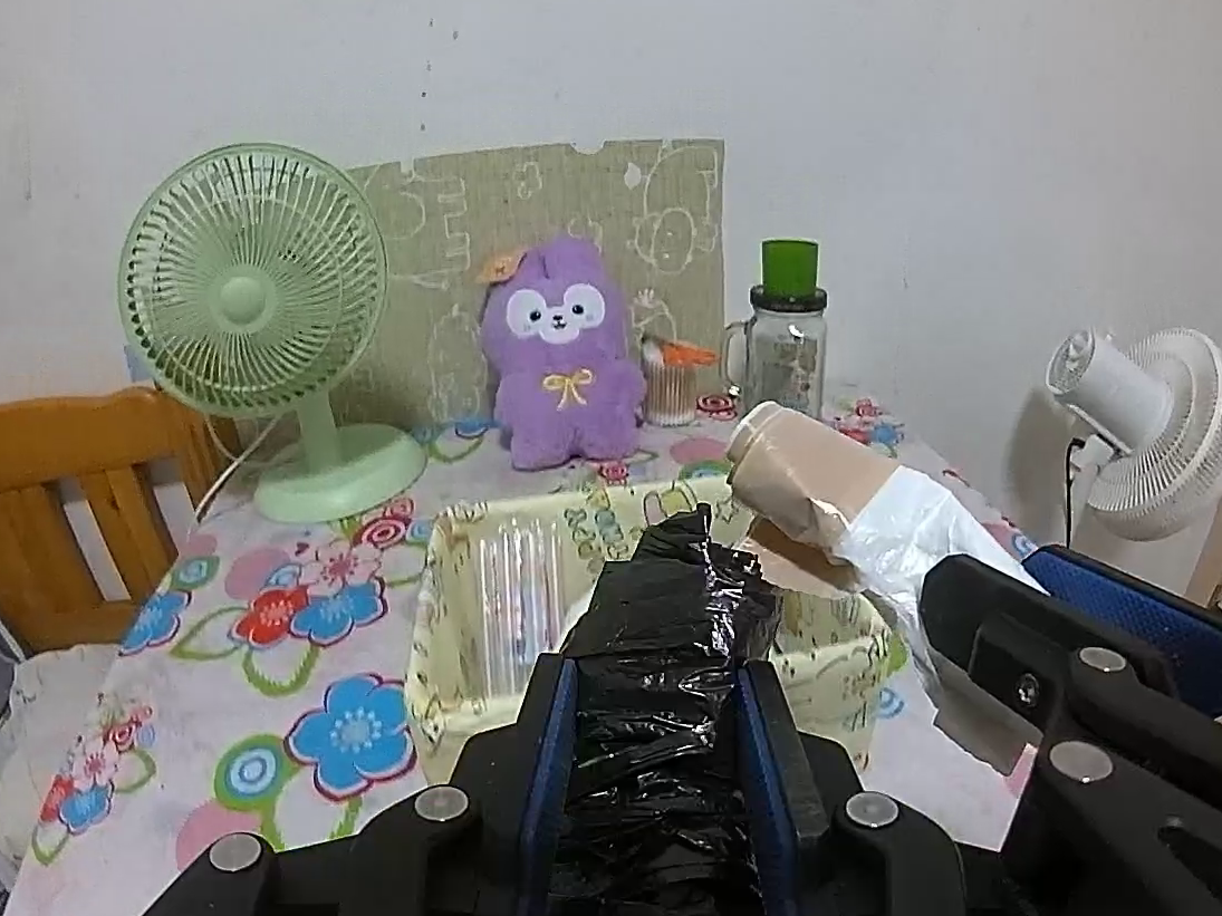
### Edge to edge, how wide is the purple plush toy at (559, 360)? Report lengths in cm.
about 13.0 centimeters

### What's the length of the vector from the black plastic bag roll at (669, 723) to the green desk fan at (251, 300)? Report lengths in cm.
about 44.6 centimeters

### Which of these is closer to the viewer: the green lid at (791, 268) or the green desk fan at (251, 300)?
the green desk fan

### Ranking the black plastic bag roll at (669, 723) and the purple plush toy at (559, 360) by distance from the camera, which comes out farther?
the purple plush toy

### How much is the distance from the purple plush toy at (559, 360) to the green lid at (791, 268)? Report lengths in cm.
about 22.2 centimeters

